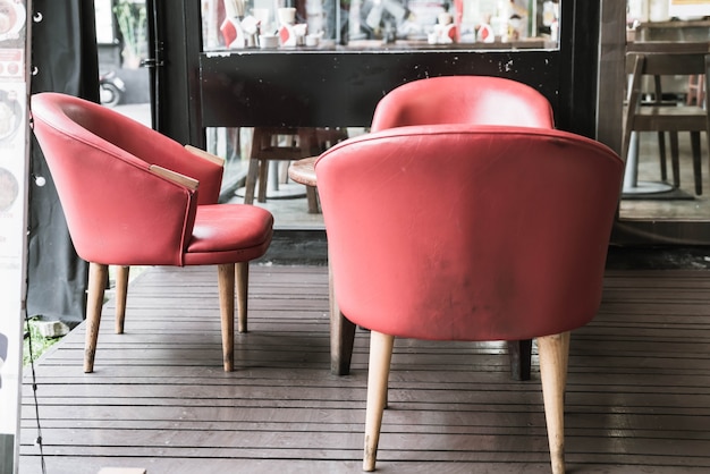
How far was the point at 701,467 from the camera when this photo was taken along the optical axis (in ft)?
7.83

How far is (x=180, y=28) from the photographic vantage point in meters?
4.60

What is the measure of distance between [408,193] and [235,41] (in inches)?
108

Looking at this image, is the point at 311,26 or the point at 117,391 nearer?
the point at 117,391

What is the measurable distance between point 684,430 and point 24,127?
1.96 meters

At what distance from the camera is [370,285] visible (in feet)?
7.53

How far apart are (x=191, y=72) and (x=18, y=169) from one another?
2.77m

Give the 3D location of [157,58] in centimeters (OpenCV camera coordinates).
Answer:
(-100, -90, 459)

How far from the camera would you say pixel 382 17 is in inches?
178

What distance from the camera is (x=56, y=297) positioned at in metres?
3.75

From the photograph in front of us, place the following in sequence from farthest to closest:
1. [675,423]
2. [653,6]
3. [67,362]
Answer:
[653,6], [67,362], [675,423]

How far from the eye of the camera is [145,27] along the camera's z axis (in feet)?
15.1

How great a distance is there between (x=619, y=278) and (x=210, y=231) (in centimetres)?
215

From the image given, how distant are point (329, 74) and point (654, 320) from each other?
6.44 ft

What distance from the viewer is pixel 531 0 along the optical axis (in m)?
4.47

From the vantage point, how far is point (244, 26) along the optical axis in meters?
4.60

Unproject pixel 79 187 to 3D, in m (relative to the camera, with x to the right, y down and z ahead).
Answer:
(-0.89, -0.16, 2.92)

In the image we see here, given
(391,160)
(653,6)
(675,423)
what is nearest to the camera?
(391,160)

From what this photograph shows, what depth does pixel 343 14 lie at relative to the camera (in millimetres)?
4559

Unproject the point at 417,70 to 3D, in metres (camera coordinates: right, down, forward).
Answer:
(0.31, -0.82, 4.48)

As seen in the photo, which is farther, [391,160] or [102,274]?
[102,274]

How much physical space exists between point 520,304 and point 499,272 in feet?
0.34

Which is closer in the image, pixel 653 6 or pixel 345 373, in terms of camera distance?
pixel 345 373
